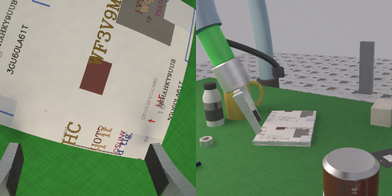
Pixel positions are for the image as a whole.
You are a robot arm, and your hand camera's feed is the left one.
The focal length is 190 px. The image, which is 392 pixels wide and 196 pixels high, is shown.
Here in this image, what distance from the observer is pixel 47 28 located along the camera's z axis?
105 millimetres

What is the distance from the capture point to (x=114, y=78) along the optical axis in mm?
120

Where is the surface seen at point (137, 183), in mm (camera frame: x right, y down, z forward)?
(35, 75, 153)

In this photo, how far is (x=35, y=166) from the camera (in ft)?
0.421

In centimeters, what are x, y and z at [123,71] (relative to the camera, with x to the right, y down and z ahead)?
(1.6, -1.7, 12.0)

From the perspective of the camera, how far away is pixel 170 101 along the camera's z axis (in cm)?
13.3

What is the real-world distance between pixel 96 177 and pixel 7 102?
0.287ft

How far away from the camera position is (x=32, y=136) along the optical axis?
12.4 cm

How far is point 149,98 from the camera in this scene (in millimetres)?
128

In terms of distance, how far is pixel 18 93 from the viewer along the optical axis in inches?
4.22

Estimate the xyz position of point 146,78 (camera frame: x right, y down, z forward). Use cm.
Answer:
(3.3, -1.2, 12.5)

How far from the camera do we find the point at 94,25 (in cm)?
11.1

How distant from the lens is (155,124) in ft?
0.437
